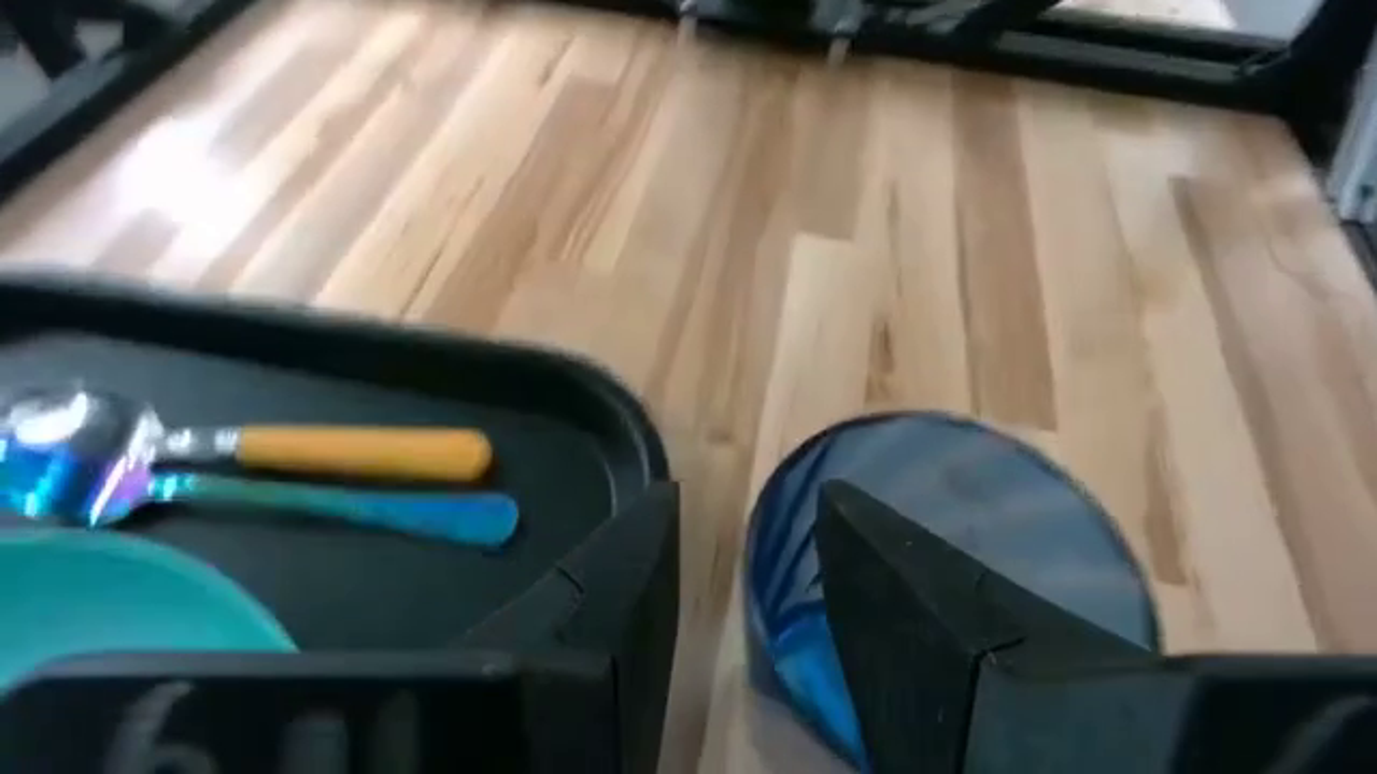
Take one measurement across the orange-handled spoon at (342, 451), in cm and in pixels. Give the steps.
Physical span ≈ 12.7 cm
Opposite edges: (173, 445), (493, 457)
Span in the image = √((493 − 173)² + (457 − 445)²) = 320 px
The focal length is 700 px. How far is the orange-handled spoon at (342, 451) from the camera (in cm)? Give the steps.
Distance = focal length × physical span ÷ span in the image = 700 × 12.7 ÷ 320 = 27.8 cm
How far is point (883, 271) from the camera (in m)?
0.368
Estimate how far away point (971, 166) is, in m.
0.425
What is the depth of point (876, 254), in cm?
37.6
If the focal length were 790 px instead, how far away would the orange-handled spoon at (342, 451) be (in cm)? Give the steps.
Distance = focal length × physical span ÷ span in the image = 790 × 12.7 ÷ 320 = 31.4 cm
